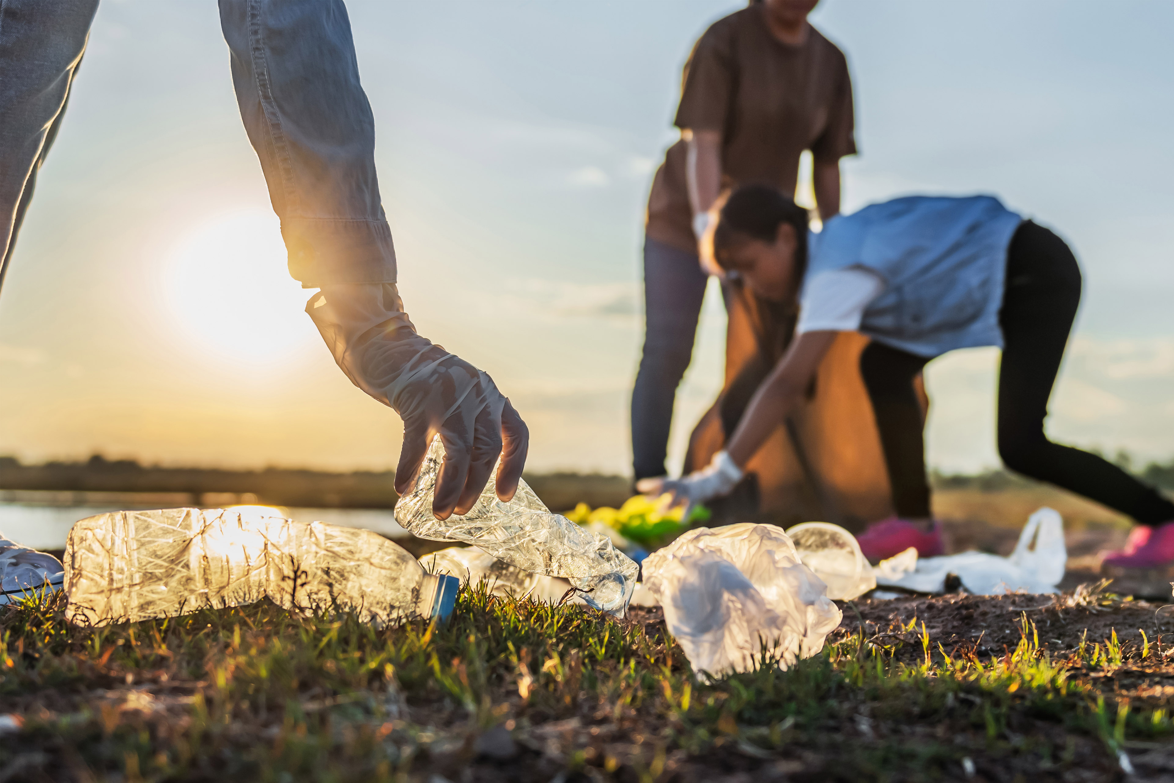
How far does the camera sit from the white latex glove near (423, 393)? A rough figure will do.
78 cm.
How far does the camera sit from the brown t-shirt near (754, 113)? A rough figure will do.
183 cm.
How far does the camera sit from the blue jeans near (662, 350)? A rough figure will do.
187 cm.
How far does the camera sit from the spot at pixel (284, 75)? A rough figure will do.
79 cm.
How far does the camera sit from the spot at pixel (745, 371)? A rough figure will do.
189 cm.
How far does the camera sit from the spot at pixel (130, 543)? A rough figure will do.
80 cm.
